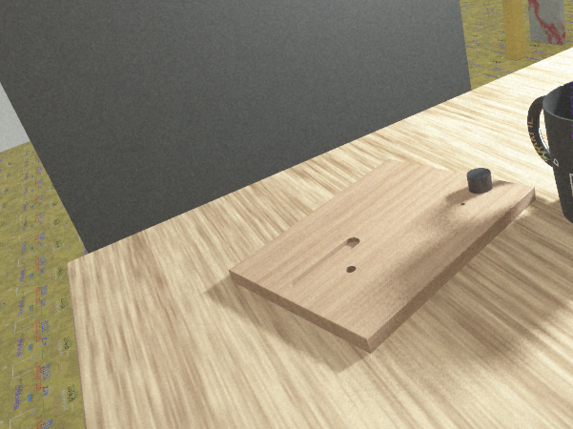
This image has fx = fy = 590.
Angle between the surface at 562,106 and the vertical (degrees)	3 deg
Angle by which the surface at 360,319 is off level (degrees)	0 deg
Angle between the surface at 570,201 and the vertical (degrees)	7 deg
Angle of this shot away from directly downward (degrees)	62 deg
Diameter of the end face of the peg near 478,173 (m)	0.02 meters
